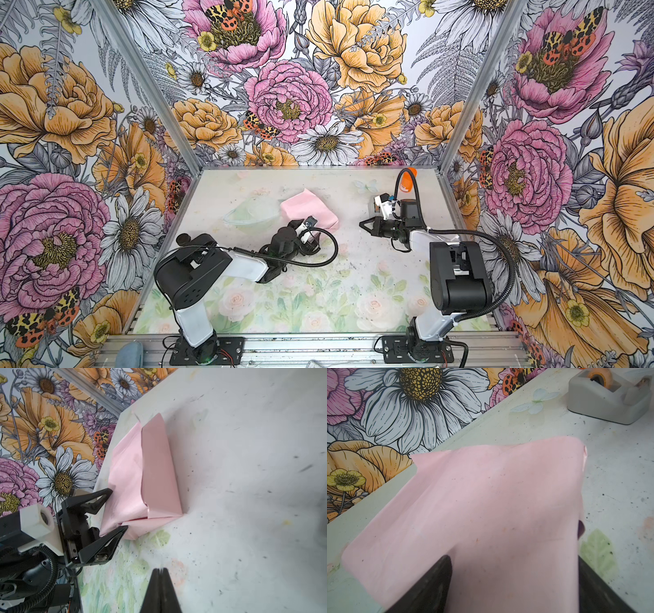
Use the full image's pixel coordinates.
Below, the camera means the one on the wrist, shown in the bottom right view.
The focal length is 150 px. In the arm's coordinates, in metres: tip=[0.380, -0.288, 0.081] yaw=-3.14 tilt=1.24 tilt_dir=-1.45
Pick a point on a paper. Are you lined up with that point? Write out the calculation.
Paper: at (498, 500)
Where the gripper would land if lowered vertically: (509, 565)
Error right in the picture ≈ -0.004 m
Error up in the picture ≈ 0.039 m
Picture right, in the arm's axes = (cos(yaw), sin(yaw)) = (cos(-3.14), sin(-3.14)) = (-1.000, -0.002)
Picture up, in the arm's axes = (-sin(yaw), cos(yaw)) = (0.002, -1.000)
Move = error right * picture right + error up * picture up = -0.004 * (-1.000, -0.002) + 0.039 * (0.002, -1.000) = (0.004, -0.039) m
Target = tip + move = (0.380, -0.288) + (0.004, -0.039) = (0.384, -0.327) m
Distance to move = sqrt(0.004^2 + (-0.039)^2) = 0.039 m
Lined up (within 0.02 m)? 0.039 >= 0.02, so no
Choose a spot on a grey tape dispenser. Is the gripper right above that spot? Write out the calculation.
Grey tape dispenser: at (610, 398)
Where the gripper would land if lowered vertically: (509, 565)
Error right in the picture ≈ 0.148 m
Error up in the picture ≈ 0.205 m
Picture right, in the arm's axes = (cos(yaw), sin(yaw)) = (cos(-3.14), sin(-3.14)) = (-1.000, -0.002)
Picture up, in the arm's axes = (-sin(yaw), cos(yaw)) = (0.002, -1.000)
Move = error right * picture right + error up * picture up = 0.148 * (-1.000, -0.002) + 0.205 * (0.002, -1.000) = (-0.148, -0.205) m
Target = tip + move = (0.380, -0.288) + (-0.148, -0.205) = (0.232, -0.493) m
Distance to move = sqrt((-0.148)^2 + (-0.205)^2) = 0.253 m
Lined up (within 0.02 m)? 0.253 >= 0.02, so no
